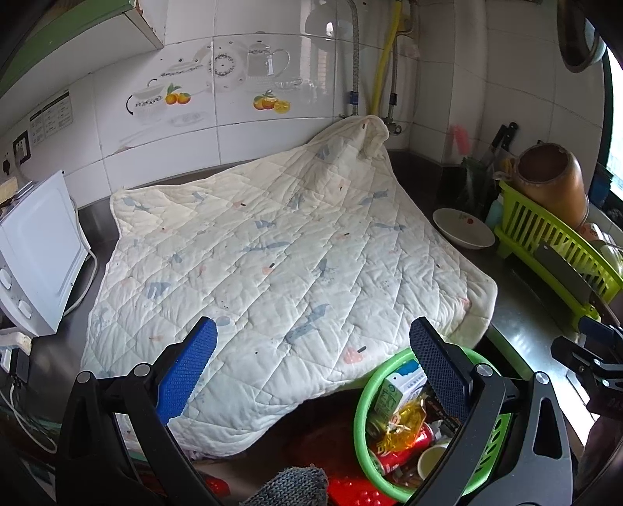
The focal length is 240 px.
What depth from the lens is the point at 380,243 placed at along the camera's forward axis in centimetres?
49.9

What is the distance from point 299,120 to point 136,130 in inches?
17.25

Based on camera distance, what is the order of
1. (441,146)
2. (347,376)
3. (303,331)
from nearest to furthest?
1. (347,376)
2. (303,331)
3. (441,146)

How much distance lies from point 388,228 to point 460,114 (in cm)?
50.8

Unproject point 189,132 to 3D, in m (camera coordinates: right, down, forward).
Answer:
(-0.310, -0.297, 0.487)

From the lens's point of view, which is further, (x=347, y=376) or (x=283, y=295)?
(x=283, y=295)

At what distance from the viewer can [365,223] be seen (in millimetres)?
558

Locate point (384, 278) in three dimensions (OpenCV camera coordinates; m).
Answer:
(0.124, 0.048, 0.408)

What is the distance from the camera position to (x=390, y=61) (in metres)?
0.533

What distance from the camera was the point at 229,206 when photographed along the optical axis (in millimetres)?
594

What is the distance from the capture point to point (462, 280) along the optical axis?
0.404m

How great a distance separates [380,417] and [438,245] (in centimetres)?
37.8

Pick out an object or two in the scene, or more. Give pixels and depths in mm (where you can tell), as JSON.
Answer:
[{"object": "white appliance", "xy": [39, 253]}, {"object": "white quilted mat", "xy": [280, 265], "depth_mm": 435}]

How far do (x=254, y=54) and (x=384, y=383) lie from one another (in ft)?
2.435

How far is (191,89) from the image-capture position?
426 mm

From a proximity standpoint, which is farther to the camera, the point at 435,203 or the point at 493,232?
the point at 435,203

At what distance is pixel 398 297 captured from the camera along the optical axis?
37.5cm

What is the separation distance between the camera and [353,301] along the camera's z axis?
1.216ft
